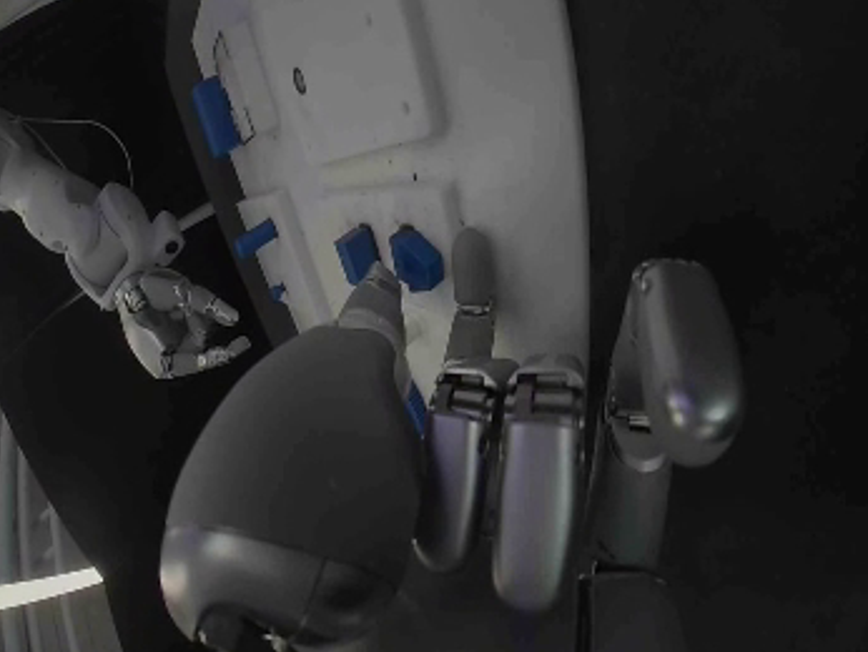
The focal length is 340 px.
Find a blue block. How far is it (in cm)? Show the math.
Position in the image: (417, 262)
Opposite edges: (394, 234), (434, 285)
Size in pixels = √((434 − 394)² + (285 − 234)²) = 65 px
True size ≈ 2.6 cm
Depth = focal length × true size ÷ size in pixels = 340 × 2.6 ÷ 65 = 13.6 cm
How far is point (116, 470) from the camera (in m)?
1.09
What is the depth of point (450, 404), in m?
0.09
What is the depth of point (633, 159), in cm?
7.9
